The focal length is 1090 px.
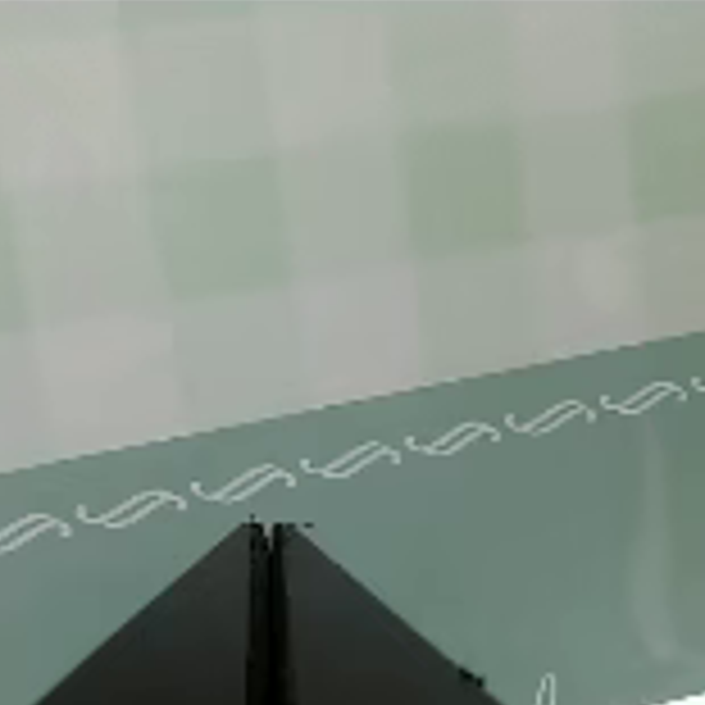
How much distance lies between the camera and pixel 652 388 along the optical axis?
0.378m

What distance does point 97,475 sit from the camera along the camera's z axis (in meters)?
0.317

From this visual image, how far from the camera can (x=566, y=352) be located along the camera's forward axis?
365 millimetres

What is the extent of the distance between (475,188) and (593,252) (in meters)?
0.047

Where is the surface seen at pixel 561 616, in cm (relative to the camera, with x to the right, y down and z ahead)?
(7.1, 9.0, 37.4)

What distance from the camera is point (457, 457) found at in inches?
14.00

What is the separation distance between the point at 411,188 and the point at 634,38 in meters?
0.090

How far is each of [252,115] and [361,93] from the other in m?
0.035

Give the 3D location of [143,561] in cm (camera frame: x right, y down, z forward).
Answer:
(-6.3, 6.3, 32.4)

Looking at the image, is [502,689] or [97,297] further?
[502,689]

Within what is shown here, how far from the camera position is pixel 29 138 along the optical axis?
11.81 inches

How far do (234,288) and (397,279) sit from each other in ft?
0.171

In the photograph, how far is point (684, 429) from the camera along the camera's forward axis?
0.383 meters

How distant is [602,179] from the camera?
362 millimetres

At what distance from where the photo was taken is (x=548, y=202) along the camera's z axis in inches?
14.02

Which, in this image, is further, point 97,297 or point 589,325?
point 589,325

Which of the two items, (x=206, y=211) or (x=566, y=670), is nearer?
(x=206, y=211)

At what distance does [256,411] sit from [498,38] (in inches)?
5.38

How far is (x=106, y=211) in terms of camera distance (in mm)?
309

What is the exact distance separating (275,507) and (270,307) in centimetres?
6.2

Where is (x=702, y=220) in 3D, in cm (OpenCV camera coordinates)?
(11.7, -4.4, 37.6)
